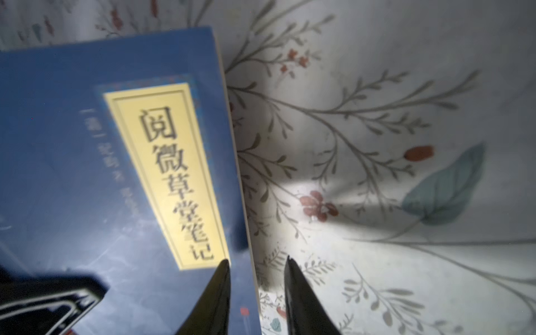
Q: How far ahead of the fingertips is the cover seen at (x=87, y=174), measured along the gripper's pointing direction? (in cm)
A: Approx. 0.9 cm
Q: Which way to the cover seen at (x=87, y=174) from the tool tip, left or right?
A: Left
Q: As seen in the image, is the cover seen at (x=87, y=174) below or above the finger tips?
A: Above
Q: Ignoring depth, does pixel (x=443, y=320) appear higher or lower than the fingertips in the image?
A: Lower
